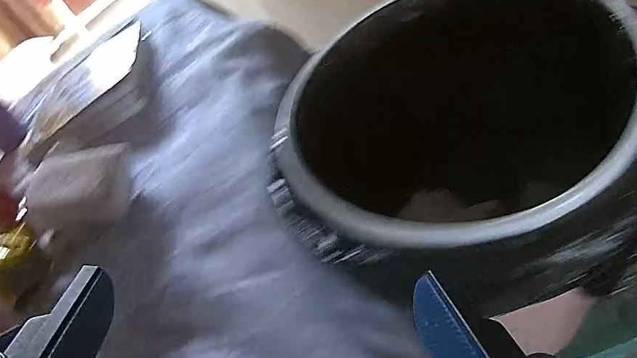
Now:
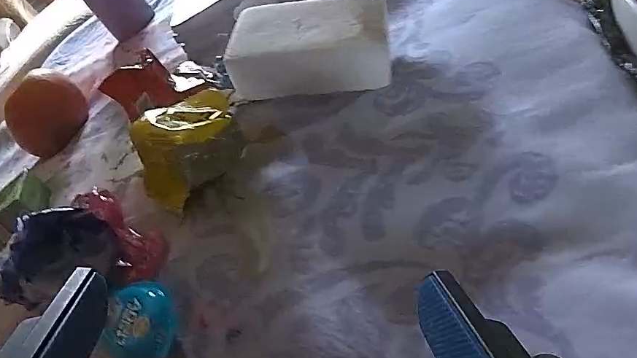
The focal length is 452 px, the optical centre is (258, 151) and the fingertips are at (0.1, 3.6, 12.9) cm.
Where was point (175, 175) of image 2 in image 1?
[7, 286]
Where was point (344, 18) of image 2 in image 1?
[90, 175]
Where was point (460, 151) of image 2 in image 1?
[150, 270]
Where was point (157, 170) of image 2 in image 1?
out of view
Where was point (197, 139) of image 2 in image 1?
[9, 265]
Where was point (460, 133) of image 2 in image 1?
[151, 257]
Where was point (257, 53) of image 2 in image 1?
[40, 204]
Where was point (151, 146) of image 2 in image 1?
out of view
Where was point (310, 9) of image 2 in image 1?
[75, 164]
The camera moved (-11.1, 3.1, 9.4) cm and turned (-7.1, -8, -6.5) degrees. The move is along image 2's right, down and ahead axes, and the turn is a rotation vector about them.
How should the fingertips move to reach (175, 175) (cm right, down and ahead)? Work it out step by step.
In image 1: (7, 286)
Lens distortion: too large to triangulate
Depth ≈ 23.0 cm
Right of the camera = (x - centre x) * depth / focal length = (175 - 258) * 23.0 / 452 = -4.2 cm
Down from the camera = (y - centre y) * depth / focal length = (175 - 151) * 23.0 / 452 = 1.2 cm
From the fingertips = (right, down, depth) - fingertips = (-4.2, 1.2, 23.0) - (0.1, 3.6, 12.9) = (-4.3, -2.4, 10.1) cm
Is that point where the fingertips would close? no
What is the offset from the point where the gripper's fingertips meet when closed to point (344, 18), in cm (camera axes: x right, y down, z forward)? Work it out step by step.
In image 1: (90, 175)
Lens distortion: too large to triangulate
Depth ≈ 21.2 cm
Right of the camera ≈ 4.3 cm
Down from the camera ≈ -6.5 cm
From the fingertips = (right, down, depth) - fingertips = (4.3, -6.5, 21.2) - (0.1, 3.6, 12.9) = (4.2, -10.1, 8.3) cm
Is that point where the fingertips would close? no
